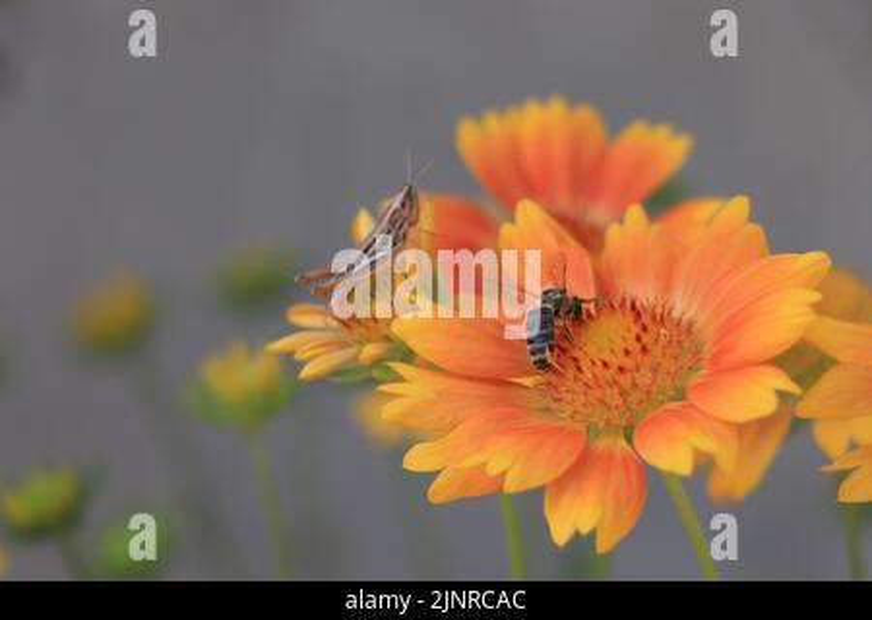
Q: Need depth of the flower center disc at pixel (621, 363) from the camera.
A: About 0.315 m from the camera.
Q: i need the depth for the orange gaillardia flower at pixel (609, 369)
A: Depth: 0.315 m.
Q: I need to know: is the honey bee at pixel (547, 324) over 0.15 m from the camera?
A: Yes.
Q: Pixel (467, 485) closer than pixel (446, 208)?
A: Yes.
